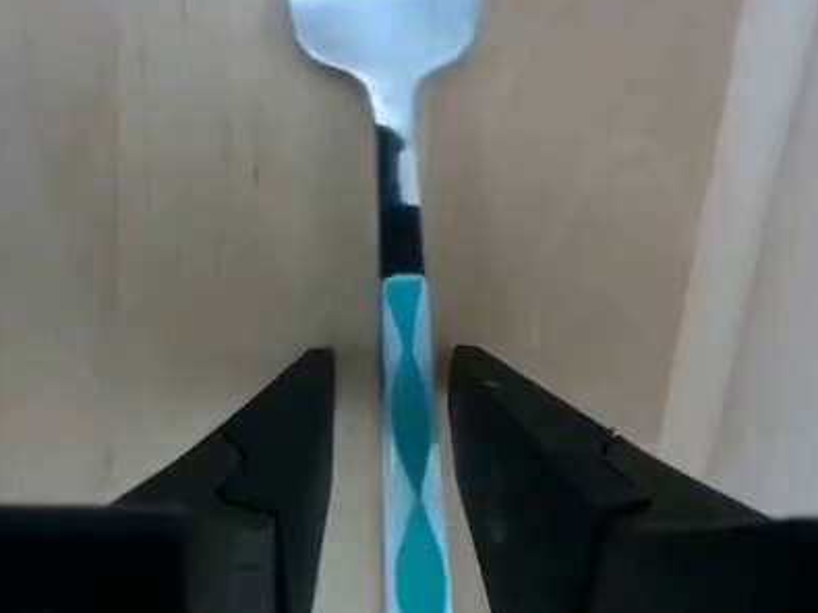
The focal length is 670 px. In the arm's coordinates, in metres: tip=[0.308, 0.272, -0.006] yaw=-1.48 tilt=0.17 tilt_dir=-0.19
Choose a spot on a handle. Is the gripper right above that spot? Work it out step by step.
Handle: at (406, 346)
Going straight down, the gripper lands at: (393, 376)
Error right in the picture ≈ 0.001 m
Error up in the picture ≈ 0.008 m
Picture right, in the arm's axes = (cos(yaw), sin(yaw)) = (cos(-1.48), sin(-1.48)) = (0.091, -0.996)
Picture up, in the arm's axes = (-sin(yaw), cos(yaw)) = (0.996, 0.091)
Move = error right · picture right + error up · picture up = 0.001 · (0.091, -0.996) + 0.008 · (0.996, 0.091) = (0.008, 0.000) m
New position = tip + move = (0.308, 0.272) + (0.008, 0.000) = (0.316, 0.272) m
Distance to move = √(0.008² + 0.000²) = 0.008 m
Lined up (within 0.02 m)? 0.008 < 0.02, so yes
